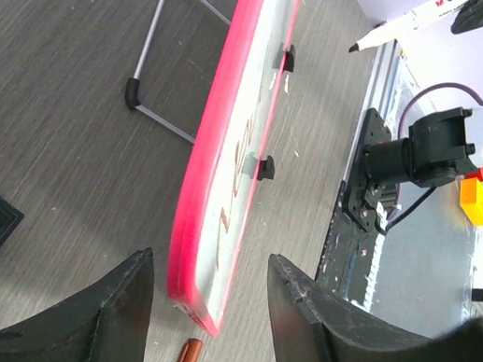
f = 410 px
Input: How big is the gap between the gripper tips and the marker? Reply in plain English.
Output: The gap is 16.4 cm.
